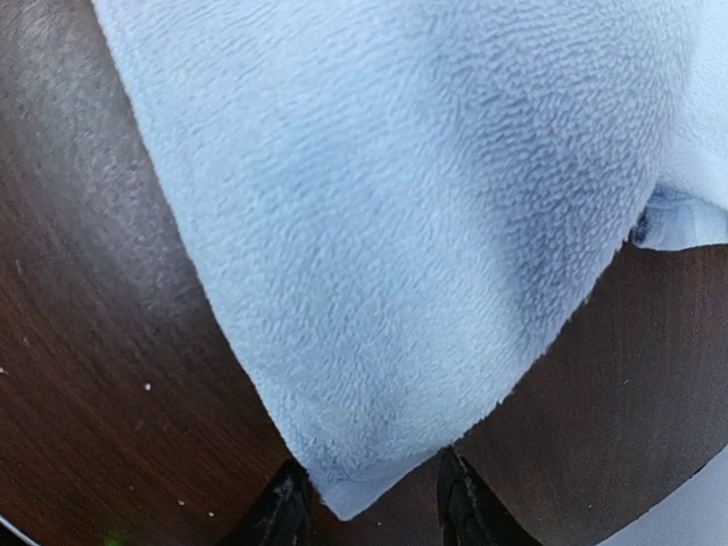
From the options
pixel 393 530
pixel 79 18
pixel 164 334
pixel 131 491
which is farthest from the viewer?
pixel 393 530

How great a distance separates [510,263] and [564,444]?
0.101 m

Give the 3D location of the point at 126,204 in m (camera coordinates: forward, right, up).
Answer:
(0.070, -0.052, 0.014)

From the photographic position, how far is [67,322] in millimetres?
78

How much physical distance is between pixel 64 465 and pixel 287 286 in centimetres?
12.1

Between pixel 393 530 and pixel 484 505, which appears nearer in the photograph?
pixel 484 505

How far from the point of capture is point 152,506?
108 mm

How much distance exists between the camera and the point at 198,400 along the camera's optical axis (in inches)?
3.62

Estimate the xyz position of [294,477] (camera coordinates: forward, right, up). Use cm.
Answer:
(8.0, -1.8, -4.8)

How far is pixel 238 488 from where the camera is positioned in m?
0.107

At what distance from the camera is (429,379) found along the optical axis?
0.075 m

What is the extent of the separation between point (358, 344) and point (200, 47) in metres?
0.063

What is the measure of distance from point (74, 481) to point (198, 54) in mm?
149

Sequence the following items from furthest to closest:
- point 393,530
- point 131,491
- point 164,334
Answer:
point 393,530
point 131,491
point 164,334

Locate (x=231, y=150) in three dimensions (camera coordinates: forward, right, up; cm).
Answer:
(6.2, -2.4, 2.1)

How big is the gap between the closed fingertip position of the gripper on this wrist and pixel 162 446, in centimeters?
6.5

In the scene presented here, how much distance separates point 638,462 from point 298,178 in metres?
0.205

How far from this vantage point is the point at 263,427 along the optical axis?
0.098 metres

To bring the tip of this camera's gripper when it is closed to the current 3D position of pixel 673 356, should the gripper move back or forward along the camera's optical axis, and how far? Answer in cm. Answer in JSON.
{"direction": "forward", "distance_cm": 2.6}

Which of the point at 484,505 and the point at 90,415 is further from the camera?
the point at 90,415

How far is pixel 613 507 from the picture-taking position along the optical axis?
16.4 centimetres

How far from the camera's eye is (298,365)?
0.244 feet

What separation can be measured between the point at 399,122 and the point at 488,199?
20mm

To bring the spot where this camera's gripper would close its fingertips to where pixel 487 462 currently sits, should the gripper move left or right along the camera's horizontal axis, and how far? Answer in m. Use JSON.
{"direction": "right", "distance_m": 0.039}

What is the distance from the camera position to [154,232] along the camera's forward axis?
7.4 cm

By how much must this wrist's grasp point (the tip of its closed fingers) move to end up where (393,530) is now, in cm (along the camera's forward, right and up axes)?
(3.6, 0.8, -4.8)
